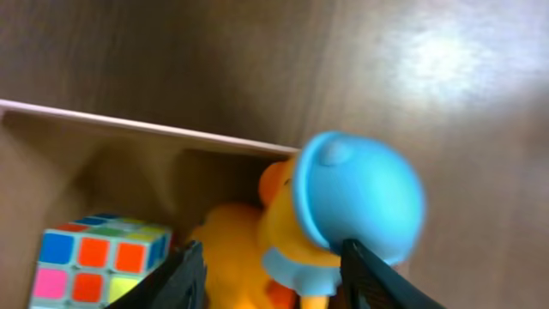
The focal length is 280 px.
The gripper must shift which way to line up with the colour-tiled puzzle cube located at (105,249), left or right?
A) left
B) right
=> A
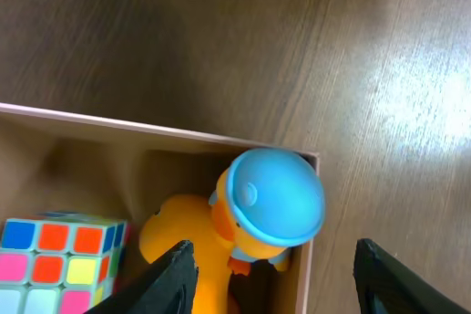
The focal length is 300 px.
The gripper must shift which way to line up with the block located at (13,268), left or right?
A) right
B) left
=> B
